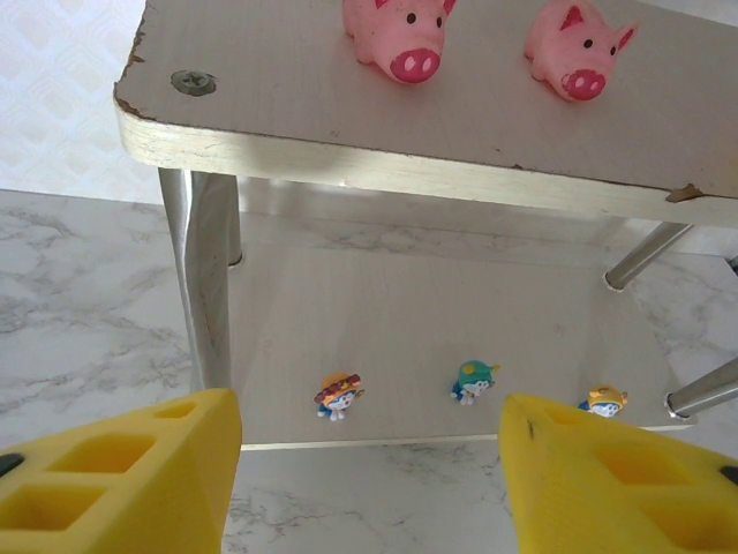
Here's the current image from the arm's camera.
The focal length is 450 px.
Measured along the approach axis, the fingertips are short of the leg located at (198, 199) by 7 centimeters.
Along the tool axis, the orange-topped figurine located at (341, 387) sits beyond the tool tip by 18 centimeters.
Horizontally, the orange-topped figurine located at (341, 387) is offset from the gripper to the left.
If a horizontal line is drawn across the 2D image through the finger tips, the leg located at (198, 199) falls above it.
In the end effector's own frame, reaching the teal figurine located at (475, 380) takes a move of 9 centimeters right, 19 centimeters down and 22 centimeters forward.
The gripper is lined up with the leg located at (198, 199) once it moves 6 centimeters left and 2 centimeters up.
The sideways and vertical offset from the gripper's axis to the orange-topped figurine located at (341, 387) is 2 centimeters left and 17 centimeters down.
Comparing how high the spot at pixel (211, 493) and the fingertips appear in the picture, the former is lower.
